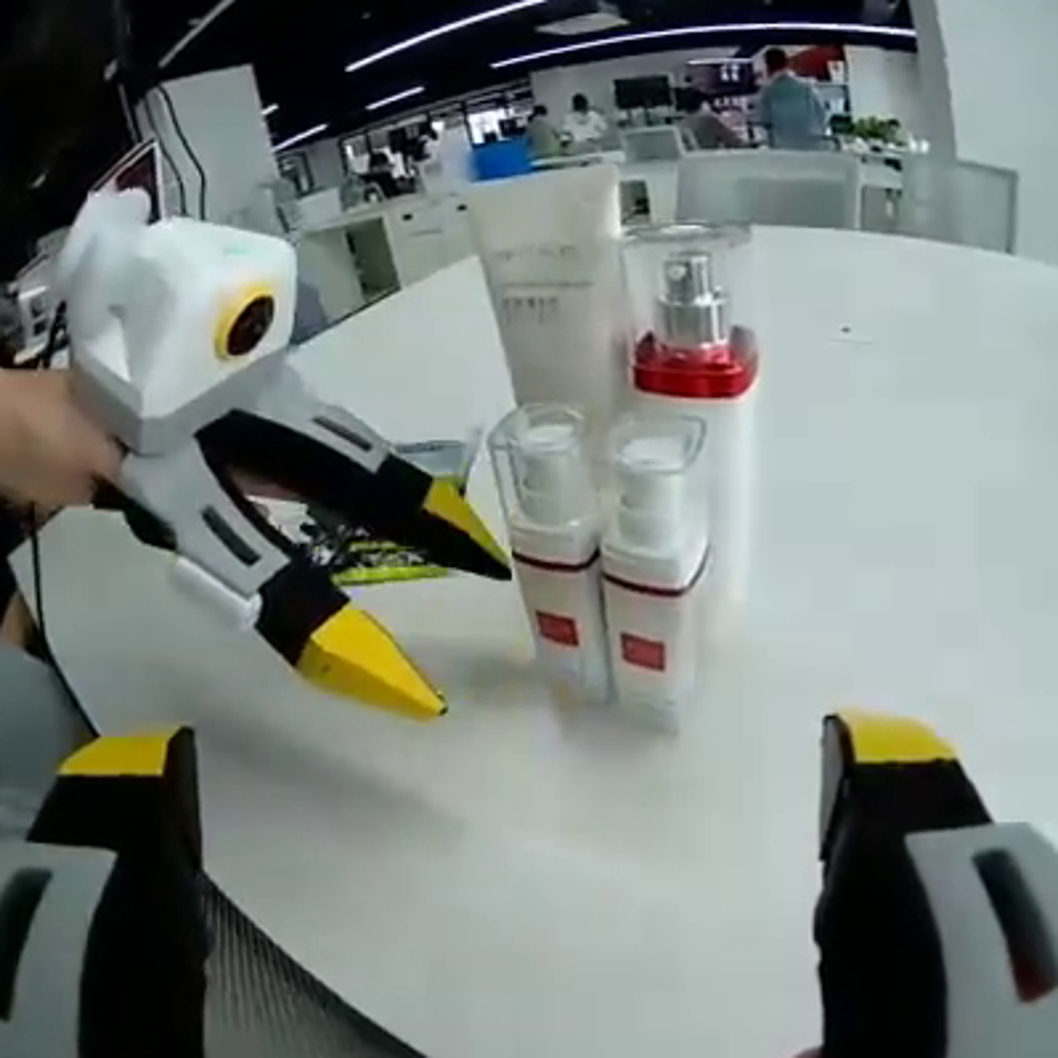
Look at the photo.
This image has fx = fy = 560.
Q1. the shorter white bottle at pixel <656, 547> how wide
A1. 0.028 meters

